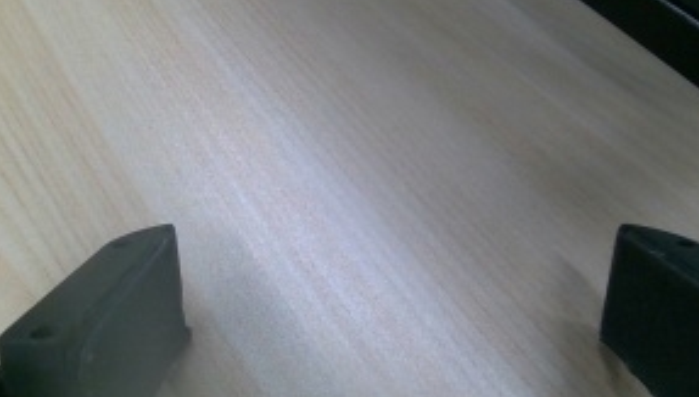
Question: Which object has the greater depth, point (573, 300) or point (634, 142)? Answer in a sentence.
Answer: Point (634, 142), it's more distant.

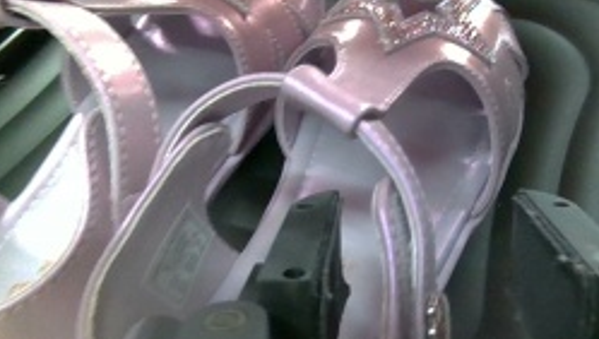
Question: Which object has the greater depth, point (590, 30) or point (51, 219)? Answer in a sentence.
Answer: Point (590, 30), it's more distant.

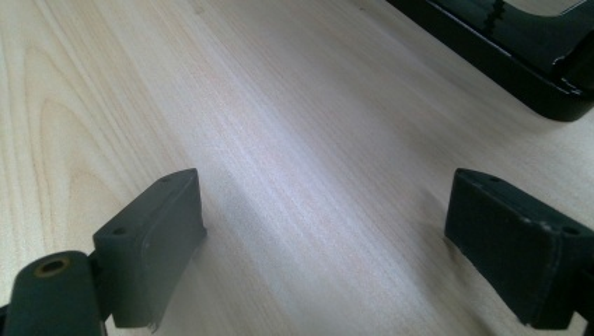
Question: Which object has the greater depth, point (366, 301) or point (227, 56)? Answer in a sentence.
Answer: Point (227, 56), it's more distant.

